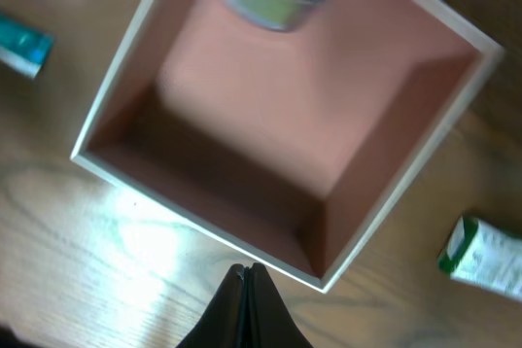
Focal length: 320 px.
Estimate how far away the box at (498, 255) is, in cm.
30.4
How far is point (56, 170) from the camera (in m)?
0.29
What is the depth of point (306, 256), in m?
0.27
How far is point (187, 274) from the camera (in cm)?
31.5
